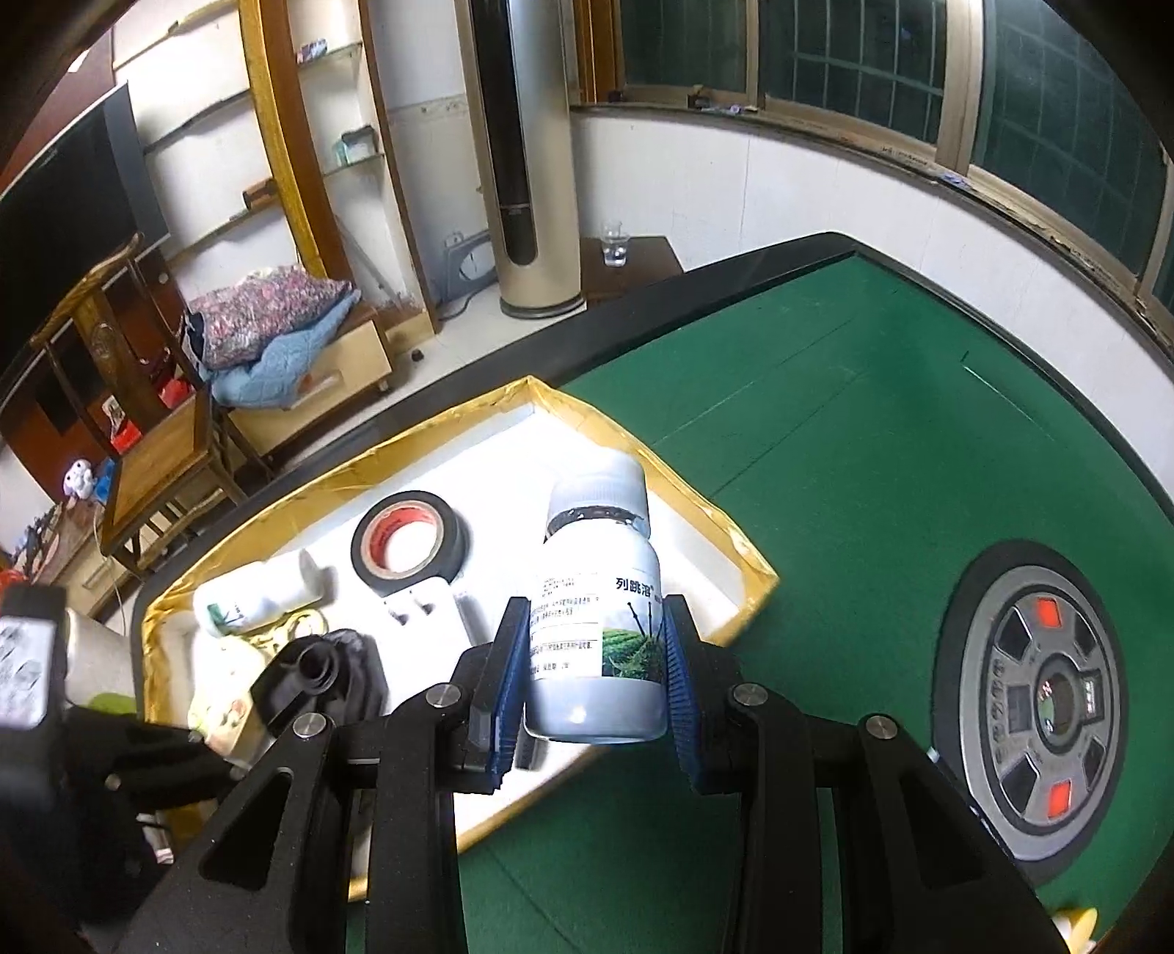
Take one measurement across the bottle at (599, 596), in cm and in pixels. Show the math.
Physical size: about 3.1 cm
Edge pixels: (533, 596), (661, 596)
Size in pixels = 661 - 533 = 128 px
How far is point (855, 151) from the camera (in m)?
0.75
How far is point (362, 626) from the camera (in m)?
0.20
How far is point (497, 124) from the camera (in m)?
1.10
